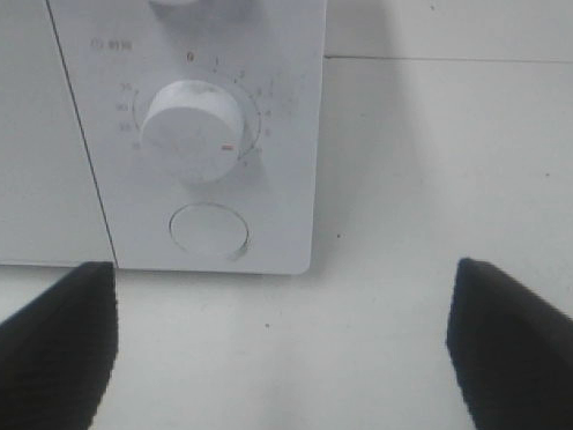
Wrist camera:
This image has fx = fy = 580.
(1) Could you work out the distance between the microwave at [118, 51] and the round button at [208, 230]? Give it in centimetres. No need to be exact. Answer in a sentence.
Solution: The microwave at [118, 51] and the round button at [208, 230] sit about 9 cm from each other.
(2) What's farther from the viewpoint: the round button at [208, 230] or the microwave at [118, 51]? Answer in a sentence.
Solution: For the round button at [208, 230] versus the microwave at [118, 51], the deeper object is the round button.
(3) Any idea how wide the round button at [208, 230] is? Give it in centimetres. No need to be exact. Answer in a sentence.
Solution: The width across the round button at [208, 230] works out to 4 cm.
